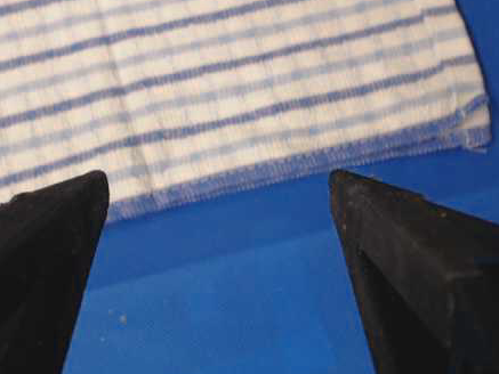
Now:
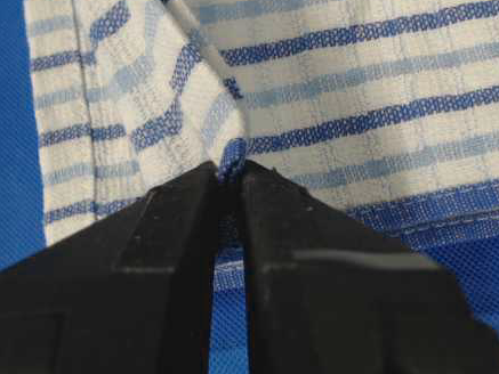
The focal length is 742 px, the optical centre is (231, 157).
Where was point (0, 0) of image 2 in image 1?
out of view
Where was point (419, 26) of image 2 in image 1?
out of view
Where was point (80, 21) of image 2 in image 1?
out of view
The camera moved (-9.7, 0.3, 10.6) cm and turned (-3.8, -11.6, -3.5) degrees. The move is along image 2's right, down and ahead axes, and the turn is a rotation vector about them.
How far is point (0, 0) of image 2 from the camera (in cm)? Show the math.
In image 1: out of view, so can't triangulate
Estimated depth: about 24.5 cm
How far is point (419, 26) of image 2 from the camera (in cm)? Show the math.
In image 1: out of view, so can't triangulate
Estimated depth: about 21.7 cm
